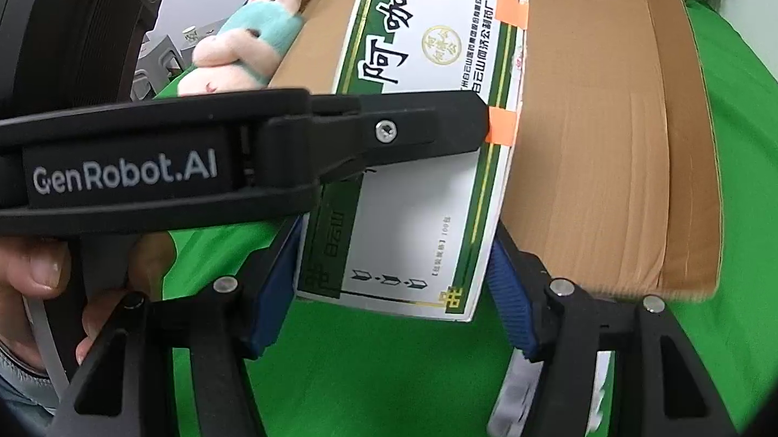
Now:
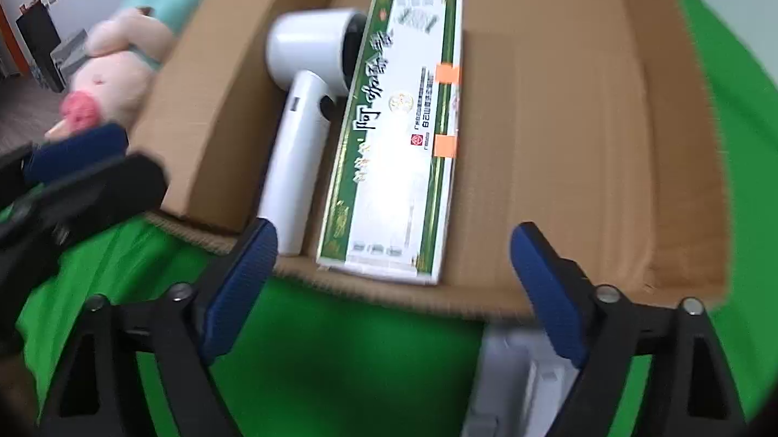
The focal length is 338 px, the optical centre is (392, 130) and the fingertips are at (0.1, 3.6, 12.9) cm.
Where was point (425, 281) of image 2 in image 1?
[455, 319]
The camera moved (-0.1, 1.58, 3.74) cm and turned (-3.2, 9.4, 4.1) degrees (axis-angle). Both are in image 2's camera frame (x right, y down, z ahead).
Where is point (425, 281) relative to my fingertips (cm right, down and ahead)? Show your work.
In image 1: (455, 319)
Lens distortion: too large to triangulate
Estimated depth ≈ 14.3 cm
Right of the camera ≈ 1.5 cm
Down from the camera ≈ 6.9 cm
From the fingertips = (right, down, depth) - fingertips = (1.5, 6.9, 14.3) - (0.1, 3.6, 12.9) = (1.4, 3.3, 1.4) cm
Would closing now pinch that exact spot? no
